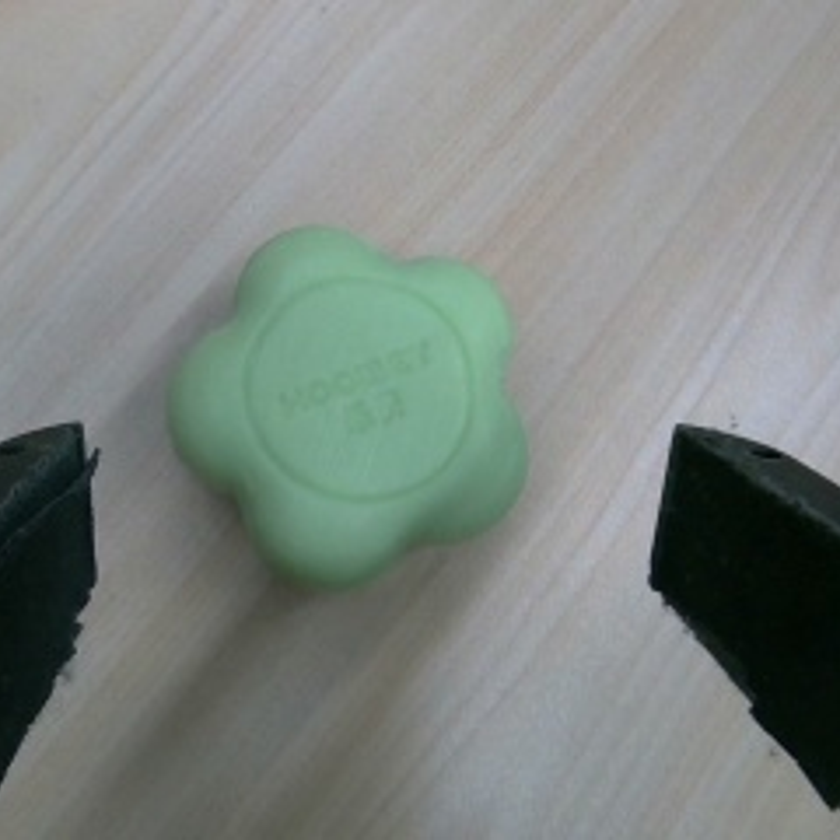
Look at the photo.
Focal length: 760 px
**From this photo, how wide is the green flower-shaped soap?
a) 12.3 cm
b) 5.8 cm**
b

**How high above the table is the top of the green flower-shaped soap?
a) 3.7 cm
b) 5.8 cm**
a

